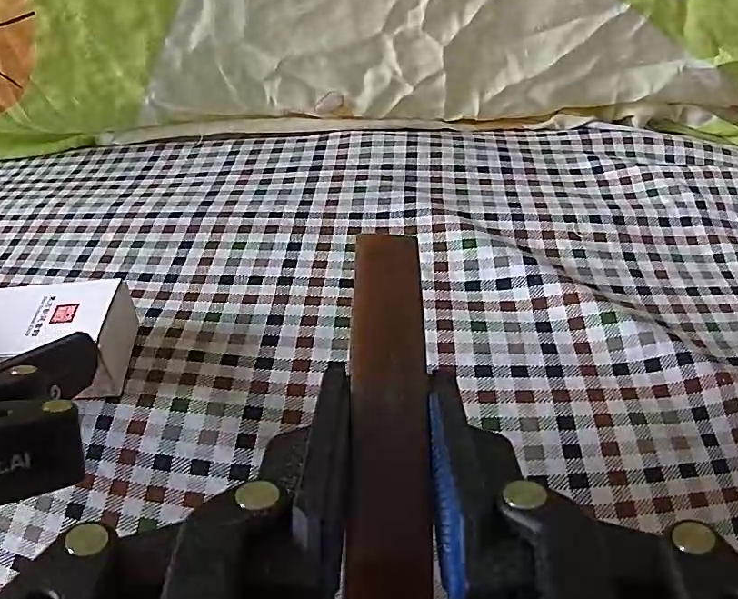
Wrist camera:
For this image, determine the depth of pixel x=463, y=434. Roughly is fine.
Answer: 97 millimetres.
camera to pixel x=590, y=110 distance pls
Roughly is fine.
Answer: 335 millimetres.
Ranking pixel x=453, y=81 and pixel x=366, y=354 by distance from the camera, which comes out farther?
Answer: Pixel x=453, y=81.
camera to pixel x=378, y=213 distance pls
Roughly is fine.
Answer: 280 millimetres.
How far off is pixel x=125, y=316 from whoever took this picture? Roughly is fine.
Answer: 207 millimetres.
